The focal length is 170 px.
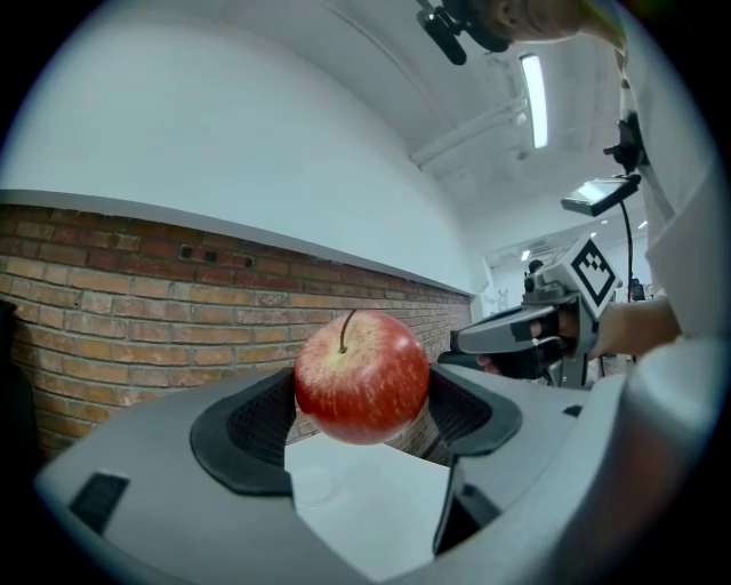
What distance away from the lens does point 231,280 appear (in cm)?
44.4

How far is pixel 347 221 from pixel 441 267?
3.296 feet

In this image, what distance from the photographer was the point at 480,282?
2508 millimetres

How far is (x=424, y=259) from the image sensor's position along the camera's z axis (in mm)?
1123

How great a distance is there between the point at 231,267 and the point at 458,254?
226.4 centimetres

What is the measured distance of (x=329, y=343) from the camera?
78 millimetres

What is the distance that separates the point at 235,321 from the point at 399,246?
0.812m

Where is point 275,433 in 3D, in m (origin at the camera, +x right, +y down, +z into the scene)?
(-0.040, 0.065, 0.059)

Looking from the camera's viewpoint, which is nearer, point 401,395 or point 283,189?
point 401,395

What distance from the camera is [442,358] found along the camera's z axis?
0.991 metres

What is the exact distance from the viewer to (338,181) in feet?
2.156

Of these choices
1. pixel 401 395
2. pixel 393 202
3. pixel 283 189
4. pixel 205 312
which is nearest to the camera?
pixel 401 395

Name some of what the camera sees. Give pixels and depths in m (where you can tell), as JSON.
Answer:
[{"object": "plate", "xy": [313, 486]}, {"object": "apple", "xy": [361, 376], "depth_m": 0.065}]

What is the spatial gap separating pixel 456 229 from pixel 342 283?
2276mm

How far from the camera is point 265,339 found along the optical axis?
0.488 m

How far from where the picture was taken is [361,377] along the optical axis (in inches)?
2.54

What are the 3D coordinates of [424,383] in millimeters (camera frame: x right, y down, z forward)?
(28, 44, 72)

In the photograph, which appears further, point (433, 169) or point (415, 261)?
point (433, 169)
